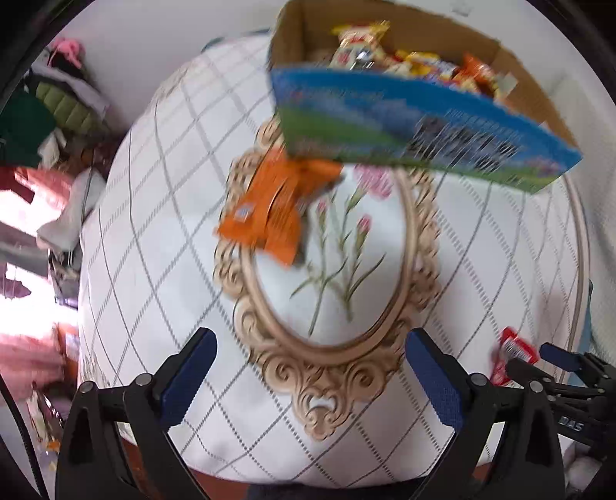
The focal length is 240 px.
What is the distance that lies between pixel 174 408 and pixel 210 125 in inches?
11.62

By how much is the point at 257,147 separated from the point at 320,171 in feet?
0.260

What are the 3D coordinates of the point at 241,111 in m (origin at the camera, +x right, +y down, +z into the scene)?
(-0.083, -0.184, 0.248)

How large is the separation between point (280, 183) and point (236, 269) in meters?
0.090

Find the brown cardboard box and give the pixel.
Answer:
[516, 73]

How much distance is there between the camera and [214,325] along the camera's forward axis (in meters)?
0.207

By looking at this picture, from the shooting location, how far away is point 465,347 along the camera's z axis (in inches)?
6.84

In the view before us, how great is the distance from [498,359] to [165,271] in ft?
1.126

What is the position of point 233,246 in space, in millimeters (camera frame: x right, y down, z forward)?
(-70, -12, 218)

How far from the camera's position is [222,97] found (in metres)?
0.255

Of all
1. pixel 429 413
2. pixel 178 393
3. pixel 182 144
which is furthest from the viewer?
pixel 182 144

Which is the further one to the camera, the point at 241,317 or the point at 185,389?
the point at 241,317

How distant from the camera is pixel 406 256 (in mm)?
203

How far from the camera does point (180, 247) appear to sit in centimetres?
21.6

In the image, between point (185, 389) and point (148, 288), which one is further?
point (148, 288)

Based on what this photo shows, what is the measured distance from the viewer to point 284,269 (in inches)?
8.44

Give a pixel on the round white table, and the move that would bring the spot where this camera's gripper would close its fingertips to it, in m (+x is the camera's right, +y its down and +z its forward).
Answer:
(146, 215), offset (-0.180, -0.083, 0.090)

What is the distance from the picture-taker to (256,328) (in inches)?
8.10

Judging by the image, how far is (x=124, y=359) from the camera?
200 millimetres
